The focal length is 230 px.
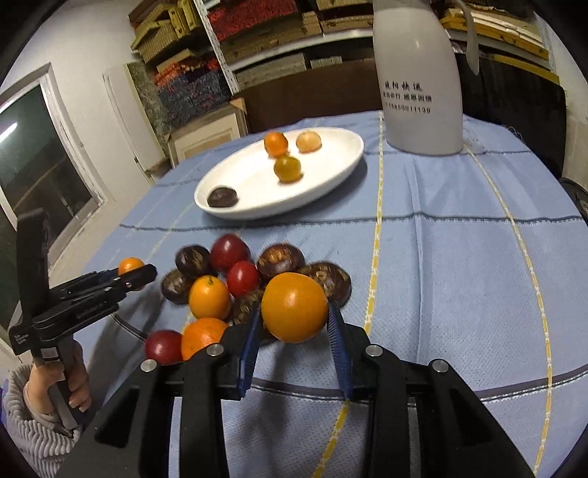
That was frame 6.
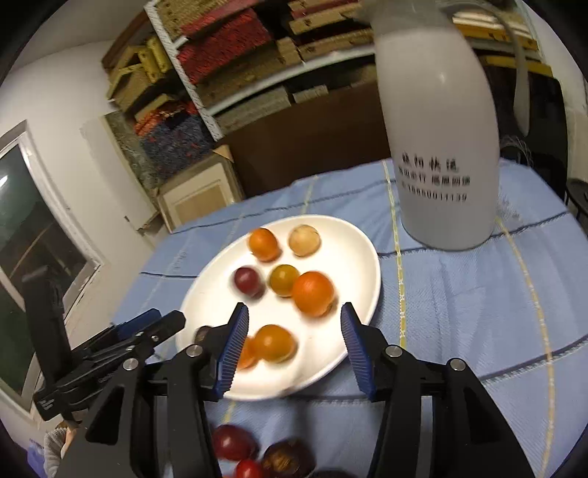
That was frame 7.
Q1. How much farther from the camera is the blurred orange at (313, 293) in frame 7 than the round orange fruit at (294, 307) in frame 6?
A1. 0.095 m

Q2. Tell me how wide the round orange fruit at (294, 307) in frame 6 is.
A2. About 0.036 m

